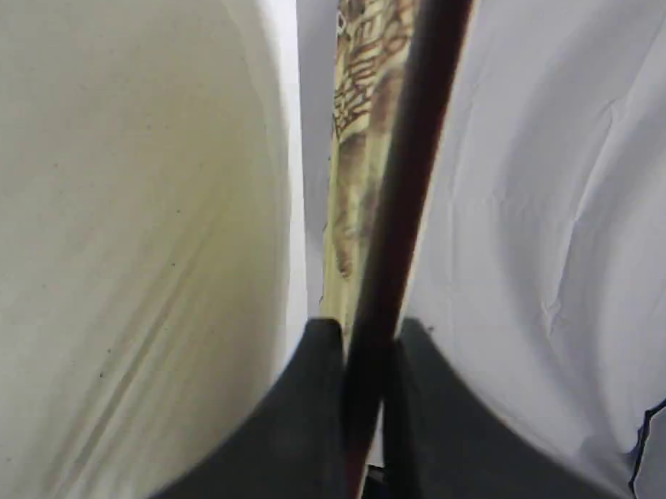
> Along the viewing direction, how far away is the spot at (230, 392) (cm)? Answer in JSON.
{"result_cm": 36.9}
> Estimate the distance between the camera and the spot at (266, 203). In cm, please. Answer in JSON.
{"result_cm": 36.0}
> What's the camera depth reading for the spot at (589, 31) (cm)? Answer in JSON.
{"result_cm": 118.1}
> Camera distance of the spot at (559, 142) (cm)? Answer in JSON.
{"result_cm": 134.9}
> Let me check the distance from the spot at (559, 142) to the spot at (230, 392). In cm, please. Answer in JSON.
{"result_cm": 115.8}
